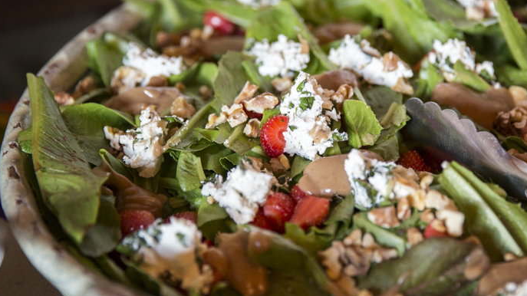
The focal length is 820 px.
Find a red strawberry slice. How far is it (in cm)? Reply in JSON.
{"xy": [274, 136], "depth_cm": 41.3}
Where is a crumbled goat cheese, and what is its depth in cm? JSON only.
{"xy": [308, 119], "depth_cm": 40.3}
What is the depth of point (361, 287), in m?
0.364
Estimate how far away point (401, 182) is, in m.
0.376
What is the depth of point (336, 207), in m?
0.393
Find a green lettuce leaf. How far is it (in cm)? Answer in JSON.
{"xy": [61, 166], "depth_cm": 38.9}
